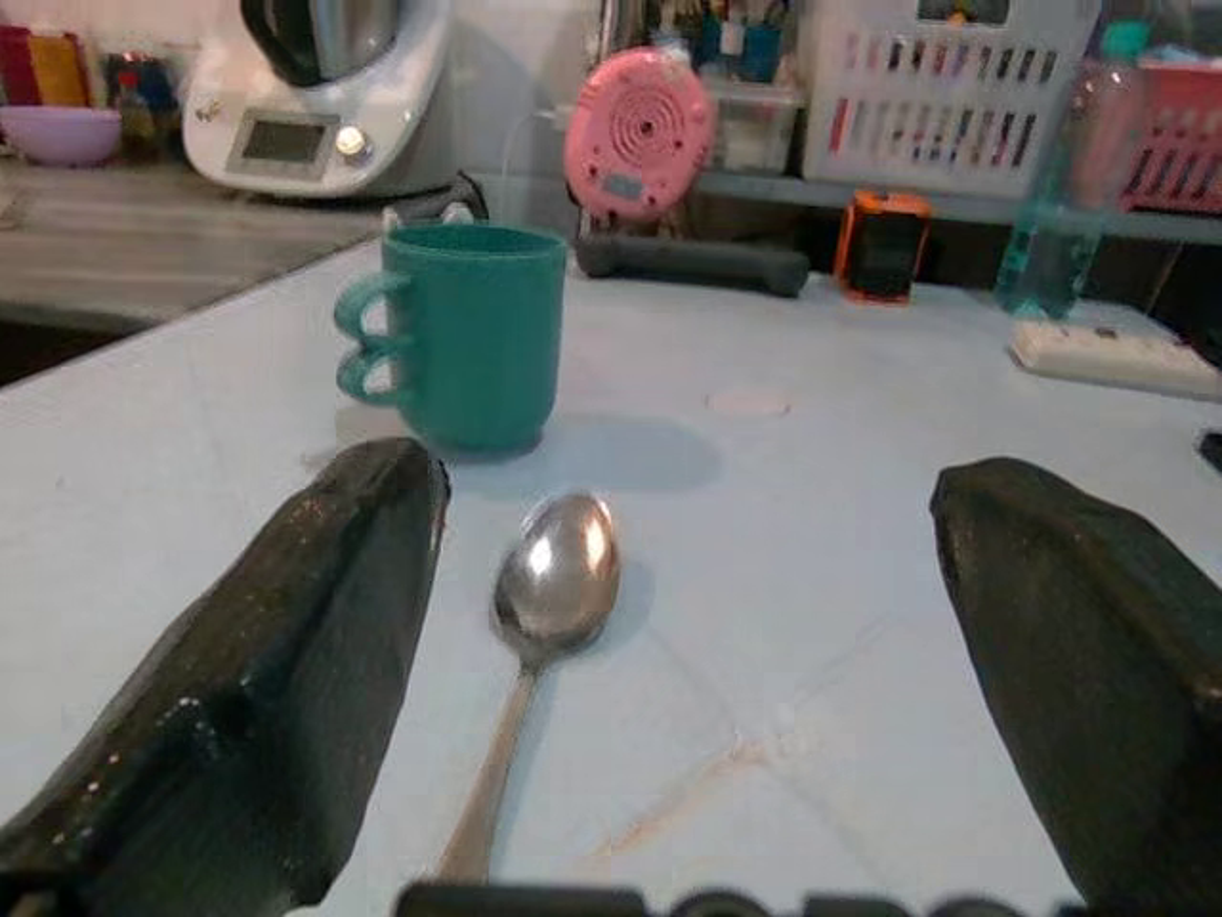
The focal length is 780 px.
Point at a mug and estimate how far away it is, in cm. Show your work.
Pixel: (472, 295)
Edge pixels: (339, 328), (560, 342)
Apparent size = sqrt((560 - 339)**2 + (342 - 328)**2) = 221 px
Physical size ~ 9.0 cm
Depth = focal length * physical size / apparent size = 780 * 9.0 / 221 = 31.8 cm
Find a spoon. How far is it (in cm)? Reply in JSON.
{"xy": [558, 583], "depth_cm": 23.7}
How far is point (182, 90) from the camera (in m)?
1.071
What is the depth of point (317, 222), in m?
0.773
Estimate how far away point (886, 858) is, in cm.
17.9
